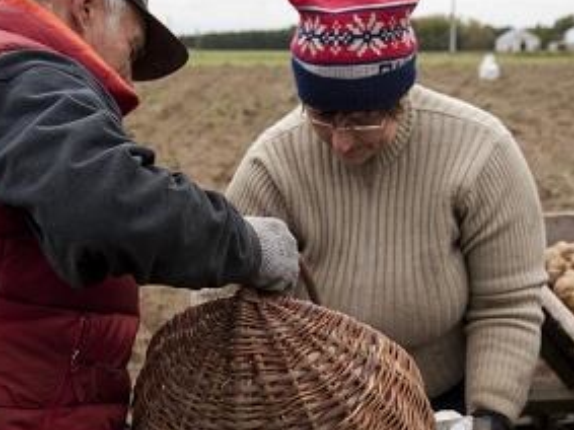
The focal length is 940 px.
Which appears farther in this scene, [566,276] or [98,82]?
[566,276]

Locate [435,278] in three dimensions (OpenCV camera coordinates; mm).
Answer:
(351, 151, 2226)

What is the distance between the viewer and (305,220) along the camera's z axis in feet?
7.40

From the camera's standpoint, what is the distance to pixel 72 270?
130 cm

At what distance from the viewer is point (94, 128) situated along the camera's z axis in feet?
4.13

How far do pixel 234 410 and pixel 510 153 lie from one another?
1.05m

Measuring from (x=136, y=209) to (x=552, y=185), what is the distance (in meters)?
8.85

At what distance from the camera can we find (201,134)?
1503 cm

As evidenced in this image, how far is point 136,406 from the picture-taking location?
5.55 ft

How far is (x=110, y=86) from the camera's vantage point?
149 cm

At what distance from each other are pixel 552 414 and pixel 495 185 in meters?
1.14

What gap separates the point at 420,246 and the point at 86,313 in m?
0.93

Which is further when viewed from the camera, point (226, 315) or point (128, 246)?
point (226, 315)

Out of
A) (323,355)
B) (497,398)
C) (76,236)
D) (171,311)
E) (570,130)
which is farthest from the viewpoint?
(570,130)

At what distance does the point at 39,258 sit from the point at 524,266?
125cm

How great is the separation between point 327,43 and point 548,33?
68.7 metres

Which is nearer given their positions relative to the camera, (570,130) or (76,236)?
(76,236)

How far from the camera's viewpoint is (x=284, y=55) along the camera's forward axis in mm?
54479

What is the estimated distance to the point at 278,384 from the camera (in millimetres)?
1507

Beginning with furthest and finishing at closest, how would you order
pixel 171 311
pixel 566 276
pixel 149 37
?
pixel 171 311 > pixel 566 276 > pixel 149 37

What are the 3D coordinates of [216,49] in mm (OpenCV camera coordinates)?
(-5205, -12110, 68736)

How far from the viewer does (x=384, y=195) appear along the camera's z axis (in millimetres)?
2210

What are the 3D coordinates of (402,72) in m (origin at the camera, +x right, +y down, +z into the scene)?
(0.25, -0.31, 2.02)
